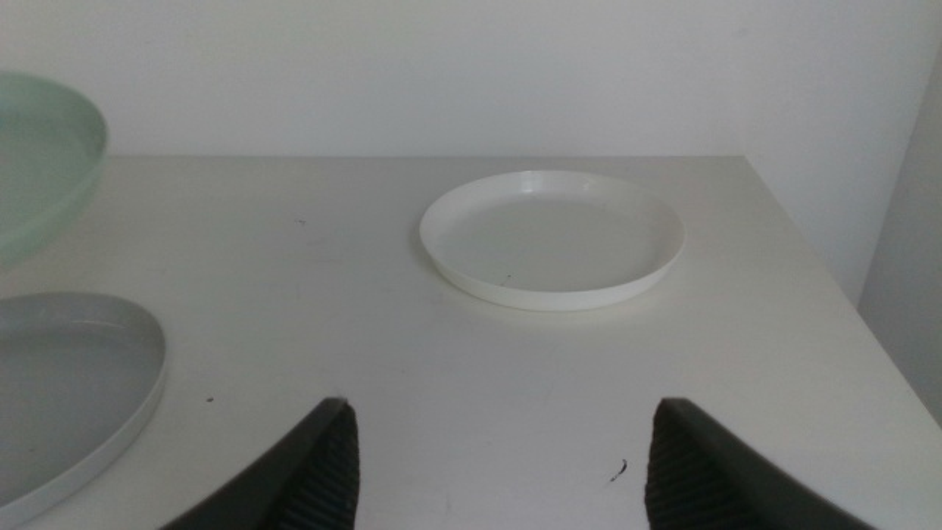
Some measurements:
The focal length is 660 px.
The lateral offset of the white bowl at <552, 237> from the gripper fingertips is 5.1 cm right.
The forward offset of the grey bowl at <59, 389> from the gripper's fingertips along the gripper's pointing direction is 21.2 cm.
Measured against the claw, the grey bowl at <59, 389> lies left.
For the fingertips to be even with the white bowl at <552, 237>, the arm must advance 36.4 cm.
